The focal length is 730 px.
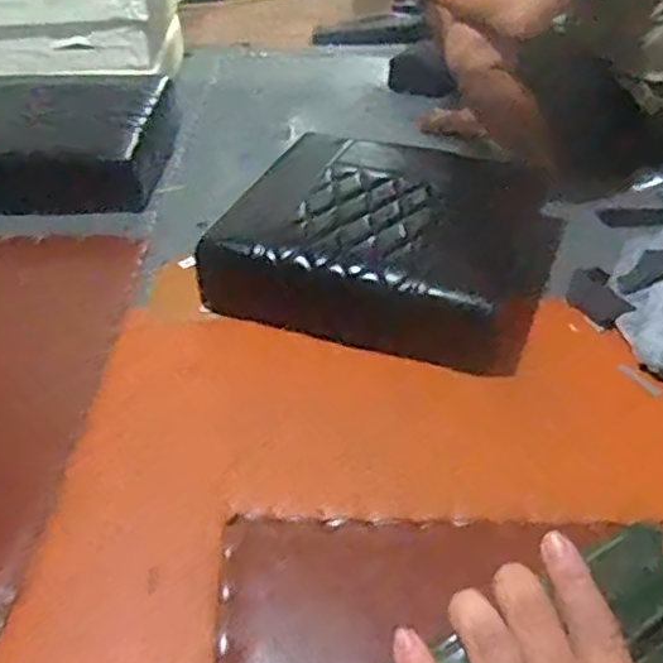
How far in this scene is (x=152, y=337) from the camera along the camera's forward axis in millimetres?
1246

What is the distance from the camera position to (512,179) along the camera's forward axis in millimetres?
1486

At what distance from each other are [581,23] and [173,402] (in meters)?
0.987

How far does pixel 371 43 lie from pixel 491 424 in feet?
5.238

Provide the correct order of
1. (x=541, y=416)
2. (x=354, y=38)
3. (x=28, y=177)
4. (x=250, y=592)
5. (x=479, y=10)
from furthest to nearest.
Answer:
1. (x=354, y=38)
2. (x=28, y=177)
3. (x=479, y=10)
4. (x=541, y=416)
5. (x=250, y=592)

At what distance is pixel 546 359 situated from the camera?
1170 mm

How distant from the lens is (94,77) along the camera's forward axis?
1873mm

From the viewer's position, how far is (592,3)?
1294 millimetres

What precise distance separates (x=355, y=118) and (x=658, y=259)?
2.992ft

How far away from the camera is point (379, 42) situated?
7.638ft

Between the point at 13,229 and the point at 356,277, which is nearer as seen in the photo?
the point at 356,277

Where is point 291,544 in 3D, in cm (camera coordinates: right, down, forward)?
(-5.2, 26.9, 93.1)

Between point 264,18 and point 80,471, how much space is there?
213.8cm

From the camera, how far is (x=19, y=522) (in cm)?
96.8

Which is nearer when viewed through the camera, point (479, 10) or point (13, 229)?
point (479, 10)

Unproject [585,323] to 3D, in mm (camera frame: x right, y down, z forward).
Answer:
(410, -13, 1200)

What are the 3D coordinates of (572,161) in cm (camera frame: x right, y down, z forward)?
(48.4, -34.3, 147.9)

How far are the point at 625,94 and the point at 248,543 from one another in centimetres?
111.3

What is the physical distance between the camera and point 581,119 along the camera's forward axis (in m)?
1.444

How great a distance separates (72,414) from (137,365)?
0.436 ft

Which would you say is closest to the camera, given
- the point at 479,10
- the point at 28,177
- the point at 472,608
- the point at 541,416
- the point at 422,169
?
the point at 472,608

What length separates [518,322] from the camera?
3.953 ft

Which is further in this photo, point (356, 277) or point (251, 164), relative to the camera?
point (251, 164)
